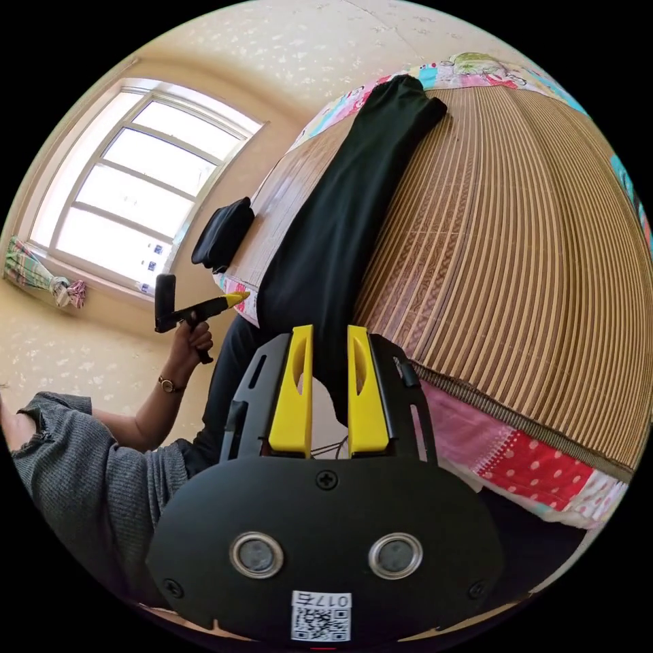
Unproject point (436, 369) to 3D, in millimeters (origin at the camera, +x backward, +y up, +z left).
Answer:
(-142, -29, -91)

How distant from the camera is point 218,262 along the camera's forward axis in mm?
726

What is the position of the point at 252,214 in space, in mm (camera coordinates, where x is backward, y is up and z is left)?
(-731, 542, 338)

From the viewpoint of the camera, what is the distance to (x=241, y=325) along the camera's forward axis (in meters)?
0.46

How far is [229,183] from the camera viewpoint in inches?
45.25

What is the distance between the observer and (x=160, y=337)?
128.8cm

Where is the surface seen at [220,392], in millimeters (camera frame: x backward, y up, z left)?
(-410, -142, 261)

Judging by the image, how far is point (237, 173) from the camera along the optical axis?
114.4 cm

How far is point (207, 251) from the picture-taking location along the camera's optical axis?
0.70 m

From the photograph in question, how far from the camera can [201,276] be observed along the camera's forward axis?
1.34 metres

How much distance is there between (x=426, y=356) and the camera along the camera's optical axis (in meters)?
0.15

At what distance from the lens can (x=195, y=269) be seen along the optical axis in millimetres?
1297

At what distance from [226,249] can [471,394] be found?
91.7 cm
